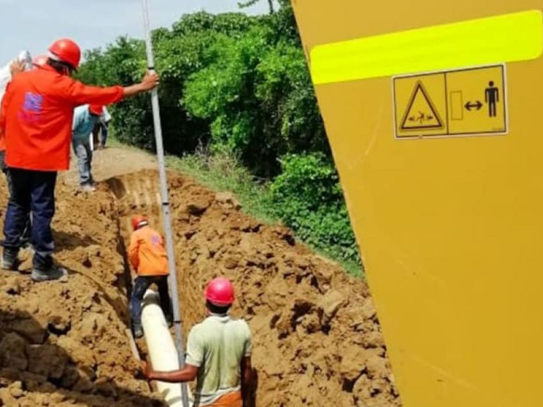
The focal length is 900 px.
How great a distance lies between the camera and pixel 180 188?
14.2 meters

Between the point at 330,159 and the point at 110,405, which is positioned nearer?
the point at 110,405

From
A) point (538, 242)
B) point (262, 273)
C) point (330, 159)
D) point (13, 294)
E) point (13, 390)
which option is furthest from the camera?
point (330, 159)

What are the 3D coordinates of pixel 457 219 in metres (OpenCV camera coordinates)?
(0.52, 0.04, 2.55)

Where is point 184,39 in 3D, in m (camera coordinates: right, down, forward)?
(-2.16, -4.05, 22.10)

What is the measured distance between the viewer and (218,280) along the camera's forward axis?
6030 mm

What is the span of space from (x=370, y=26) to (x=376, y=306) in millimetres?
853

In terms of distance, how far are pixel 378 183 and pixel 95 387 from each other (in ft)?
15.5

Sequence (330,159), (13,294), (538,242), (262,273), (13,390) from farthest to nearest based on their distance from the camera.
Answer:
1. (330,159)
2. (262,273)
3. (13,294)
4. (13,390)
5. (538,242)

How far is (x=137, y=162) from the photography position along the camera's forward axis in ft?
53.6

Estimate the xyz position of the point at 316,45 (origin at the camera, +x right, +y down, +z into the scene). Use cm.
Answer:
(14, -49, 278)

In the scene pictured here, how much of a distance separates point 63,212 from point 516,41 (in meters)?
10.1

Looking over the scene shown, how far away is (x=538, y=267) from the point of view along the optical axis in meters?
2.38

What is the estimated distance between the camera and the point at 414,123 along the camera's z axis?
259 cm

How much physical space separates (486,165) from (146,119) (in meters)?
20.9

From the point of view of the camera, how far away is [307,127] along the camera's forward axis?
15647mm

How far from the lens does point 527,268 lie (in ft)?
7.90

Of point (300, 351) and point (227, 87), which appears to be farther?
point (227, 87)

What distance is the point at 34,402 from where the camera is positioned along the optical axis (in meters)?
5.97

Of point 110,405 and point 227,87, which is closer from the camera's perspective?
point 110,405

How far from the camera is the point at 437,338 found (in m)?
2.65

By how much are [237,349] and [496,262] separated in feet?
12.5

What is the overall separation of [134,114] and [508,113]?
2094cm
